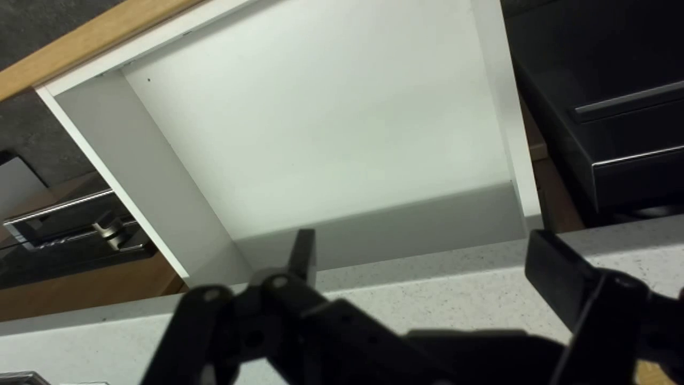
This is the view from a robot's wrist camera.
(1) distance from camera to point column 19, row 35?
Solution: 1273 millimeters
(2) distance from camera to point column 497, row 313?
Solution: 303 millimeters
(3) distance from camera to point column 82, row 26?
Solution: 263 millimeters
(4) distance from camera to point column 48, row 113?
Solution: 1449 millimeters
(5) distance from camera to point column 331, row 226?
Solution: 501 millimeters
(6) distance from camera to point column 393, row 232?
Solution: 483 millimeters
